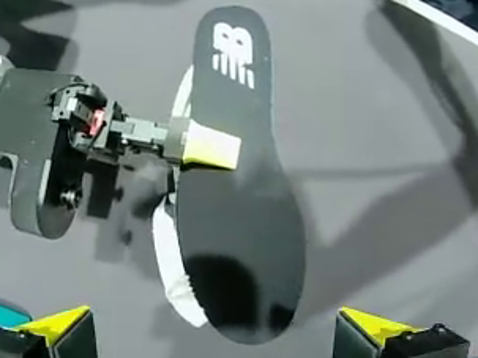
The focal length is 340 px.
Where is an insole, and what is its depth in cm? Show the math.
Pixel: (239, 223)
Edge pixels: (179, 186), (281, 168)
Apparent size = sqrt((281 - 179)**2 + (186 - 168)**2) = 104 px
Physical size ~ 7.1 cm
Depth = focal length * physical size / apparent size = 340 * 7.1 / 104 = 23.2 cm
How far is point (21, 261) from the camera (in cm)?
37.2
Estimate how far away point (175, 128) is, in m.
0.205
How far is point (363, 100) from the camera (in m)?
0.448
